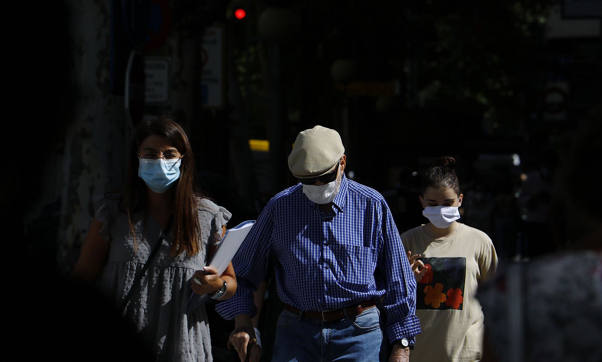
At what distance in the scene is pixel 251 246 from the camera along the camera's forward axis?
7.82 m

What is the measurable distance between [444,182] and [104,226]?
2.97m

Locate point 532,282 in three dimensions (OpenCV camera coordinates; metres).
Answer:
(0.50, 0.22, 3.45)

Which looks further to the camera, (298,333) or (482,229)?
(482,229)

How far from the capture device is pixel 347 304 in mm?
7156

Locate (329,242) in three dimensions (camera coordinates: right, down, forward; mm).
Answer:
(130, 283, 7289)

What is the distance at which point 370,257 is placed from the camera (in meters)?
7.36

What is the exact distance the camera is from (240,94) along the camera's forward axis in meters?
39.3

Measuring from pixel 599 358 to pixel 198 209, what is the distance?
4386mm

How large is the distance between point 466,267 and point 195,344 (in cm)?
226

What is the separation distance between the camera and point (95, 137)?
1529cm

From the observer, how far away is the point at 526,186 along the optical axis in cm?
2453

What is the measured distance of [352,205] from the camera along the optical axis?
7.52 meters

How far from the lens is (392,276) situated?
7.44 meters

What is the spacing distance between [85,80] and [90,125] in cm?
50

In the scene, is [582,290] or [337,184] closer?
[582,290]

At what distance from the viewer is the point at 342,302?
23.3ft

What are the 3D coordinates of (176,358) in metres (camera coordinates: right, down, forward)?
(-0.56, 0.79, 7.09)

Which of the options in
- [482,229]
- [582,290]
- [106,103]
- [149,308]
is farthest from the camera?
[482,229]

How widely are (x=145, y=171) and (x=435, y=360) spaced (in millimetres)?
2223

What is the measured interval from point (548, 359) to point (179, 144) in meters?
4.54

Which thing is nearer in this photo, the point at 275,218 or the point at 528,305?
the point at 528,305

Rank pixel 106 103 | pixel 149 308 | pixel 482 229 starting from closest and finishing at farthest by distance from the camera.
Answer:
pixel 149 308, pixel 106 103, pixel 482 229
